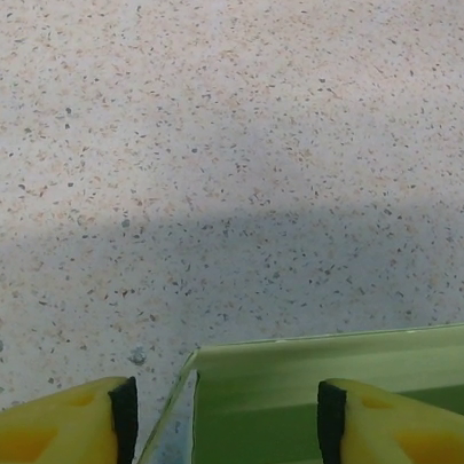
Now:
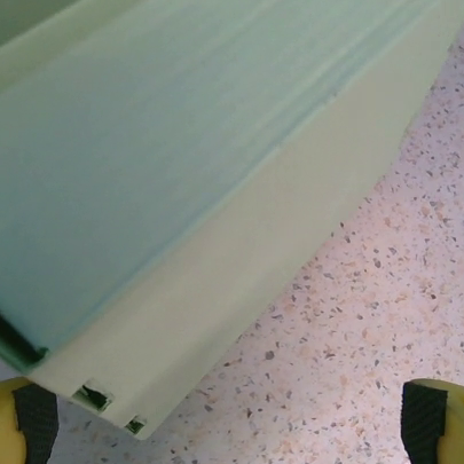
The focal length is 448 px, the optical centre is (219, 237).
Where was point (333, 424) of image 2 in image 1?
out of view
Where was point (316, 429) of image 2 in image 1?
out of view
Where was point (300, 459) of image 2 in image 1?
out of view
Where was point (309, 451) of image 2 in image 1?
out of view
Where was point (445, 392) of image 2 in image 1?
on the gripper
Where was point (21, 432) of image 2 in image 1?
on the gripper
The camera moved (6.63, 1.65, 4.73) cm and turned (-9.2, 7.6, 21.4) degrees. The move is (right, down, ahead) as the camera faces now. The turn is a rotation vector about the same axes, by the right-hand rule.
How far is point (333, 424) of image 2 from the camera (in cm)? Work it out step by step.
Same point in image 1: out of view, so can't triangulate
Depth by eye ≈ 17.0 cm
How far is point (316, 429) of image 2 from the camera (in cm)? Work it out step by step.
Same point in image 1: out of view, so can't triangulate
Depth by eye ≈ 16.8 cm
